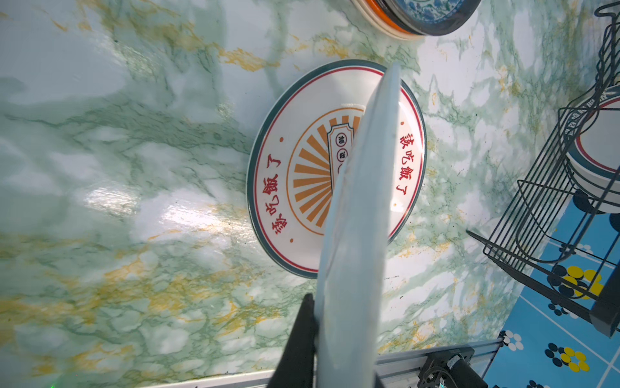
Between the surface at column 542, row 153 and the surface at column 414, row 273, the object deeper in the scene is the surface at column 542, row 153.
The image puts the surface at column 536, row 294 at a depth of 606 mm.
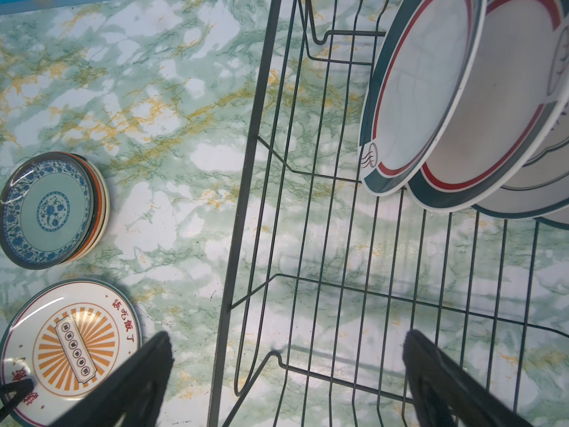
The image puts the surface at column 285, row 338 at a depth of 301 mm.
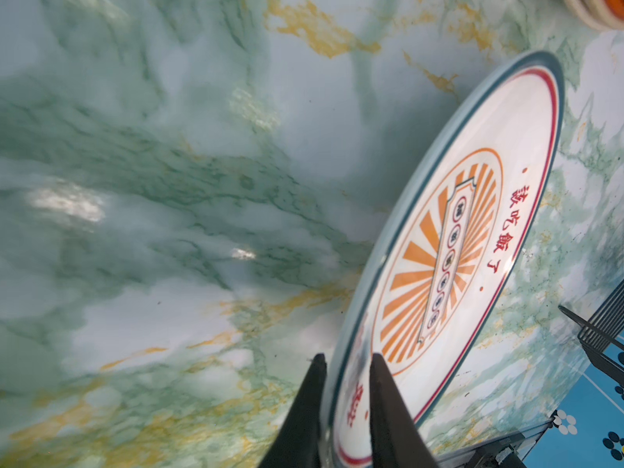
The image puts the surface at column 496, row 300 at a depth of 183 mm.
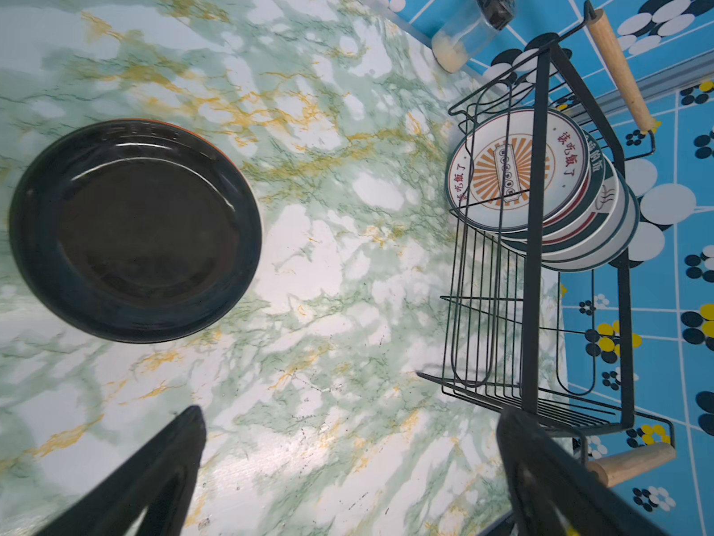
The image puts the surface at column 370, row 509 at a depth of 363 mm.
